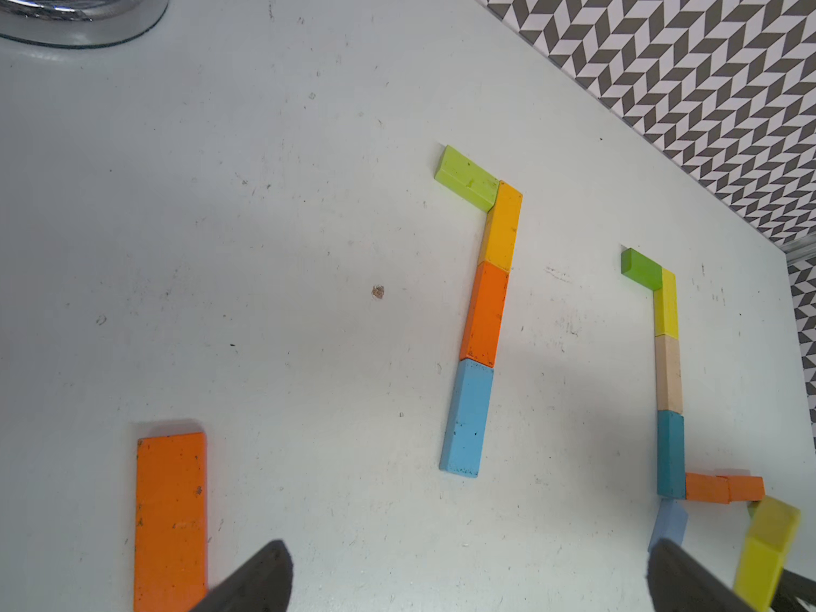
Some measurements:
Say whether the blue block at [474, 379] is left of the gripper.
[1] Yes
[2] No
[2]
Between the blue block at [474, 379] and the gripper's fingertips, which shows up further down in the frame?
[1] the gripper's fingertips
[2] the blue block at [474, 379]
[1]
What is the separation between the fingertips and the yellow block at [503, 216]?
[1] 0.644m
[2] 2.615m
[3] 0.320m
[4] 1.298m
[3]
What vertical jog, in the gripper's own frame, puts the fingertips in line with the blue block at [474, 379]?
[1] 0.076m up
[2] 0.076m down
[2]
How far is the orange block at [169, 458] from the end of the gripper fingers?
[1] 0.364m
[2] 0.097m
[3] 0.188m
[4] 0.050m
[3]
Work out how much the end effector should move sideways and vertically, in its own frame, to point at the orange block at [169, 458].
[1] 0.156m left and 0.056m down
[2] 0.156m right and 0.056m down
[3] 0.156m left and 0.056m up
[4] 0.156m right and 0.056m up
[1]
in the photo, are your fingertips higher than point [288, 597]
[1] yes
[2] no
[1]
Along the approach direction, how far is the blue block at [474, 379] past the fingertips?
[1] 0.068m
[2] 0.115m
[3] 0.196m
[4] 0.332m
[3]
